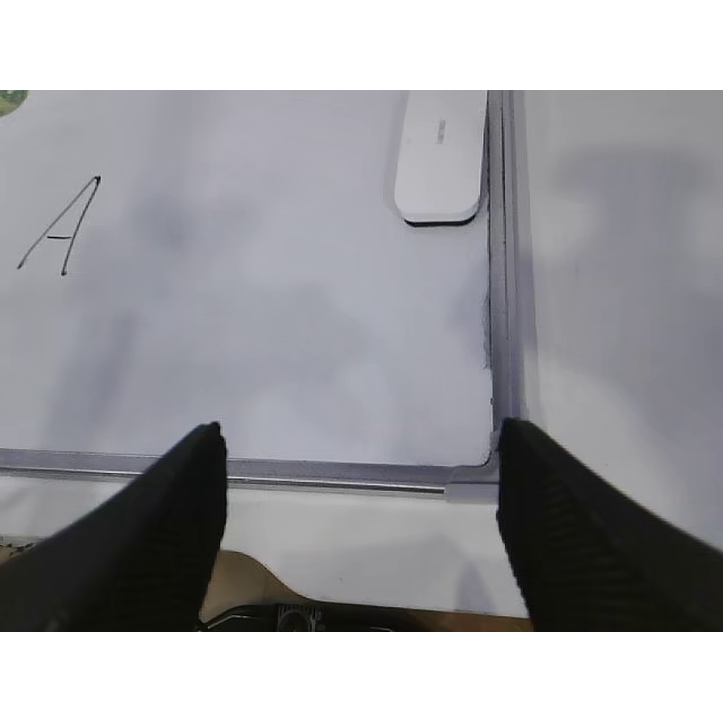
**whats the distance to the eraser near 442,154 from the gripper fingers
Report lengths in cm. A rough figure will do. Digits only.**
33

